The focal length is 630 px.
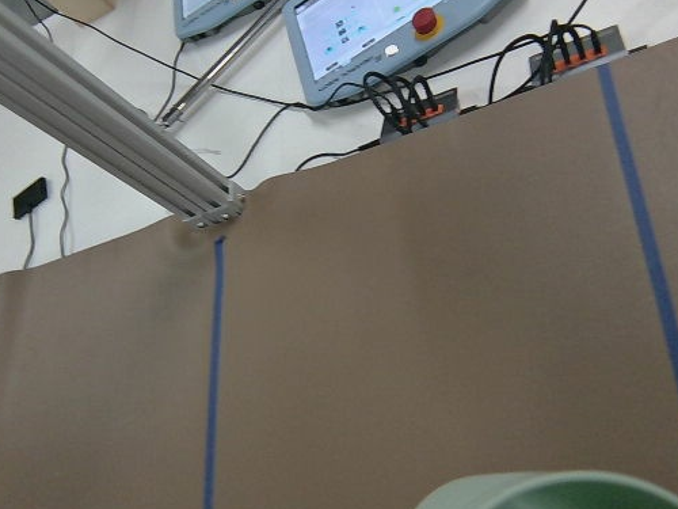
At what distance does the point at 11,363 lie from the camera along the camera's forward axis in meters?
0.766

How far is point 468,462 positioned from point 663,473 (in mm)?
131

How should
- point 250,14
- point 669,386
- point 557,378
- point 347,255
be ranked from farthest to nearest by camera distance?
point 250,14 > point 347,255 > point 557,378 > point 669,386

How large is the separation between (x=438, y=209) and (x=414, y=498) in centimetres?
24.3

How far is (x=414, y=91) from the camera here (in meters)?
0.724

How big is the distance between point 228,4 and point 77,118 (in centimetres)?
54.5

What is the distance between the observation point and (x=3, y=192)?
114.0 centimetres

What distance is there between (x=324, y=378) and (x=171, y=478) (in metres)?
0.180

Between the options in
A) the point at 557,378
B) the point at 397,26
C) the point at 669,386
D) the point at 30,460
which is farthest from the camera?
the point at 397,26

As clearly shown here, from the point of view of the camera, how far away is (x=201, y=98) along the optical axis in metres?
0.963

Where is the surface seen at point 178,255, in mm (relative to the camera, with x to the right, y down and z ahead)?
(-178, 2, 696)

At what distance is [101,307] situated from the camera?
0.726 meters

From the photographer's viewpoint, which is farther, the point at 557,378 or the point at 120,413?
the point at 120,413

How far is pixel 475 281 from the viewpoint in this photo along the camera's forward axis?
51.5cm

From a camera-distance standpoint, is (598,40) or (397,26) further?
(397,26)

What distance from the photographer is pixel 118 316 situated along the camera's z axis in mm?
705

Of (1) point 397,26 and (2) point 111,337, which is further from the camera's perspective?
(1) point 397,26

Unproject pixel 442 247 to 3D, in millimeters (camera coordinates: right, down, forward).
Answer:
(90, -6, 542)

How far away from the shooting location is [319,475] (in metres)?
0.515

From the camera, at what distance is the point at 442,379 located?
0.496m

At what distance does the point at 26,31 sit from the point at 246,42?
518 mm

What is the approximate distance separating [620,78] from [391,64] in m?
0.302

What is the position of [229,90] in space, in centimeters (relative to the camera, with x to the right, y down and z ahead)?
(-16.2, -24.4, 93.7)
